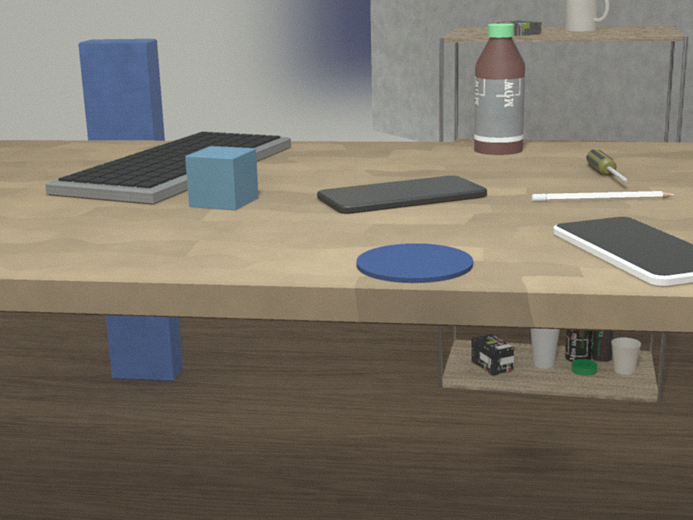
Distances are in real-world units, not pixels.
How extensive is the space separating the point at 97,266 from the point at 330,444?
164.3 centimetres

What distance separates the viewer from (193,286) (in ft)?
2.467

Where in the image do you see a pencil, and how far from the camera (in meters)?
(600,196), 0.950 meters

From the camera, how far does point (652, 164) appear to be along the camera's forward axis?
1.103 metres

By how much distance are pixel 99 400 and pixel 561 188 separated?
1.897 metres

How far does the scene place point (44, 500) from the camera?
7.080 feet

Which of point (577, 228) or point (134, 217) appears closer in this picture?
point (577, 228)

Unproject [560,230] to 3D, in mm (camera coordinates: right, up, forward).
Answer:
(177, 25, 833)

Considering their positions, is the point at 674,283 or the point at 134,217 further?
the point at 134,217

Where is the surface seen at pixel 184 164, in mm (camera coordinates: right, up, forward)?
(-174, 103, 1080)

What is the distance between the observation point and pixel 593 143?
1225 mm

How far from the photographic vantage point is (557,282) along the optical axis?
728 mm

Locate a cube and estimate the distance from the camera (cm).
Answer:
(221, 178), 94.6 cm

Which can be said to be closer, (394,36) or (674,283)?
(674,283)

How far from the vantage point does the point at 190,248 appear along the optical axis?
2.734 feet

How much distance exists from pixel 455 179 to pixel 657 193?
0.645 ft

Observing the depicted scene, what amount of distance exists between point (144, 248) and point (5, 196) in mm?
268

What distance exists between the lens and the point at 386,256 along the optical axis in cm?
78.5

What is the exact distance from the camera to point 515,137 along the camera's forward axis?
1169 mm
